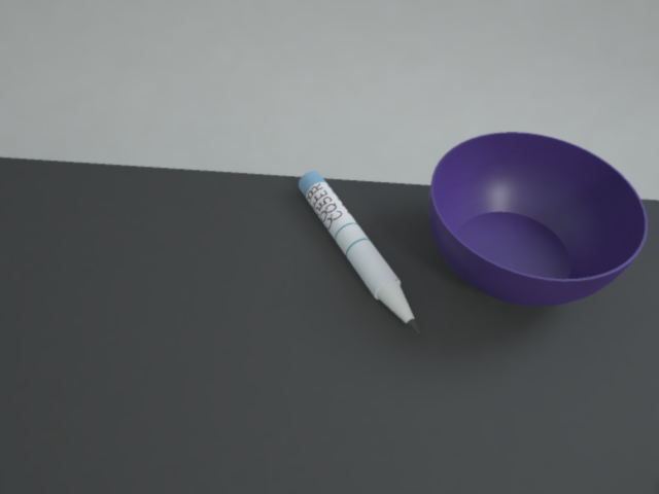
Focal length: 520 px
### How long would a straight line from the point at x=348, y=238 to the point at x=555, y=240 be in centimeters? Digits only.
11.6

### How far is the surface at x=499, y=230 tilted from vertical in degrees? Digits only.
90

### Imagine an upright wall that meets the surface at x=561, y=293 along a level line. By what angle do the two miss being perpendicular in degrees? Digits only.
83

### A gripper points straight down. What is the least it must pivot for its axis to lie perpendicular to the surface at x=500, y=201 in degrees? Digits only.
45

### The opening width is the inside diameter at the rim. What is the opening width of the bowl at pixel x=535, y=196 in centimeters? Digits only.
9.9

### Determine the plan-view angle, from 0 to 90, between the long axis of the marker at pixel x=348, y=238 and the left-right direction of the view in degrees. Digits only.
63

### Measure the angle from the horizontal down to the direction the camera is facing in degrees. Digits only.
50

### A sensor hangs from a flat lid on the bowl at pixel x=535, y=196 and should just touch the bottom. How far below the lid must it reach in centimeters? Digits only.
4.2

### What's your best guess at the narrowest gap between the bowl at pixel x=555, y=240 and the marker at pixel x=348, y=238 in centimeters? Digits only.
2.5

